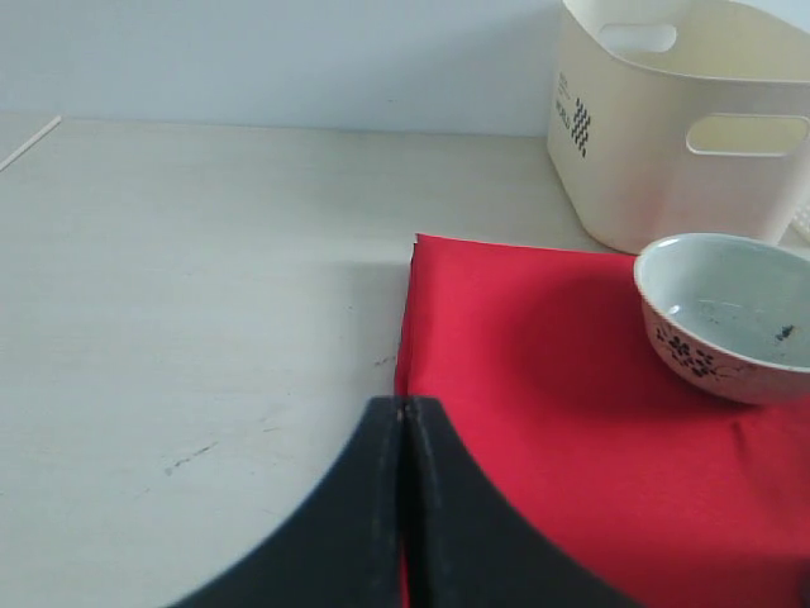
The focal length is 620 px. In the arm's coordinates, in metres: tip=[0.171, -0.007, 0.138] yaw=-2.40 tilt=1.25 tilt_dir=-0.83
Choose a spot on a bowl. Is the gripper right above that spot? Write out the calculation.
Bowl: at (732, 316)
Spot straight below the gripper: below the picture
Offset right in the picture ≈ 0.197 m
Offset up in the picture ≈ 0.203 m
Picture right, in the arm's axes = (cos(yaw), sin(yaw)) = (cos(-2.40), sin(-2.40)) = (-0.737, -0.675)
Picture up, in the arm's axes = (-sin(yaw), cos(yaw)) = (0.675, -0.737)
Move = offset right × picture right + offset up × picture up = 0.197 × (-0.737, -0.675) + 0.203 × (0.675, -0.737) = (-0.008, -0.283) m
New position = tip + move = (0.171, -0.007) + (-0.008, -0.283) = (0.163, -0.290) m
Distance to move = √((-0.008)² + (-0.283)²) = 0.283 m
Lined up (within 0.02 m)? 0.283 ≥ 0.02, so no
